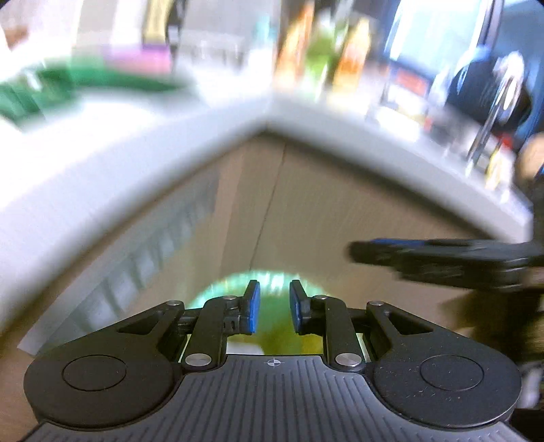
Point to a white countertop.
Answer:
(143, 170)

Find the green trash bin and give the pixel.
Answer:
(269, 282)

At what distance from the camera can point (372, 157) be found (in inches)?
12.21

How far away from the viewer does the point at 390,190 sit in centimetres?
34.0

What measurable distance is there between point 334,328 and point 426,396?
0.040 metres

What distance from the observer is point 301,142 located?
34.9 centimetres

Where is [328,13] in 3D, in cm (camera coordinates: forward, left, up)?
(51.5, -15.9, 59.1)

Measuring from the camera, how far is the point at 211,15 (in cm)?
44.3

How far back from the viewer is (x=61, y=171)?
0.087 meters

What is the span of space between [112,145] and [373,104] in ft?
2.644

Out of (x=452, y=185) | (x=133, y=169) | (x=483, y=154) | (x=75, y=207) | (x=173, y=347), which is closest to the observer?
(x=173, y=347)

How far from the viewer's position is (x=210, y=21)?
45.4cm

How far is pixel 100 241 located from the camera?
0.452 ft

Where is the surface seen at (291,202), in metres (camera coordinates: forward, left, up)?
(0.409, -0.030, 0.035)

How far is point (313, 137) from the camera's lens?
1.050 feet

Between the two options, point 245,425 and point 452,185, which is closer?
point 245,425

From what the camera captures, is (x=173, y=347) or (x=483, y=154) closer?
(x=173, y=347)

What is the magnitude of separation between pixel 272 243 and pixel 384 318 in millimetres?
391

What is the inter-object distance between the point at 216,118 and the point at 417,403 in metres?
0.241
